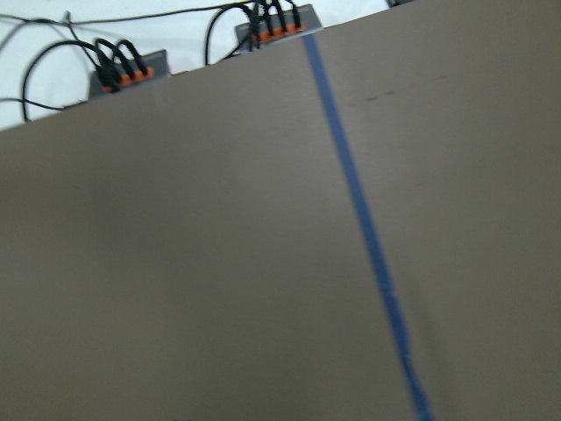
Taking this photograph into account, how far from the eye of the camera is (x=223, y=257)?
0.990 ft

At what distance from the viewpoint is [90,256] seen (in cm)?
31.4

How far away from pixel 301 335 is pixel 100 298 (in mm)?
152

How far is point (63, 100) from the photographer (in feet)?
1.595

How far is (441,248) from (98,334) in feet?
0.832

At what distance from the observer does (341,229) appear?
298 mm

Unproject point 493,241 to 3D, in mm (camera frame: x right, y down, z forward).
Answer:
(148, 23, 281)

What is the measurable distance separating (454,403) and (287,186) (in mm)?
184

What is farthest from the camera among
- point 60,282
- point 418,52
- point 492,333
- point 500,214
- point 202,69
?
point 202,69

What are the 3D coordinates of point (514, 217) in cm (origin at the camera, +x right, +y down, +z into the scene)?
(16.4, 0.6, 28.5)

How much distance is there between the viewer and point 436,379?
261mm

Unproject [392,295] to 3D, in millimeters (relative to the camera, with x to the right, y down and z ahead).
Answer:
(76, 59, 280)

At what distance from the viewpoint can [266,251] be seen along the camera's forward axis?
0.982ft

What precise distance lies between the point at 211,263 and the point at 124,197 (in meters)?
0.092

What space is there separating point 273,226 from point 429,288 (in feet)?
0.389

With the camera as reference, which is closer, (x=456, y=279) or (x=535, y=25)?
(x=456, y=279)

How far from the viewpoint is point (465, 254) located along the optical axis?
0.924 feet

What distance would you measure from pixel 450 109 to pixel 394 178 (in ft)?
0.237

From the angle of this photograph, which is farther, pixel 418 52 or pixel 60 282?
pixel 418 52

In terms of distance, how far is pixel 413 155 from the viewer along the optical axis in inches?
12.10

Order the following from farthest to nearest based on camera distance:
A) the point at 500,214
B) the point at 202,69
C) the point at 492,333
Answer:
the point at 202,69 → the point at 500,214 → the point at 492,333

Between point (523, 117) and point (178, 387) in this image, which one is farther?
point (523, 117)

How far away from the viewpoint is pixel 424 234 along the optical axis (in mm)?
289
